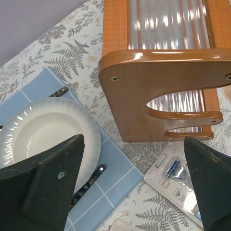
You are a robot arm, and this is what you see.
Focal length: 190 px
Operator: What is the distance that the fingertips are from the razor pack at x=177, y=178?
[A] 20 cm [B] 39 cm [C] 28 cm [D] 55 cm
Robot: C
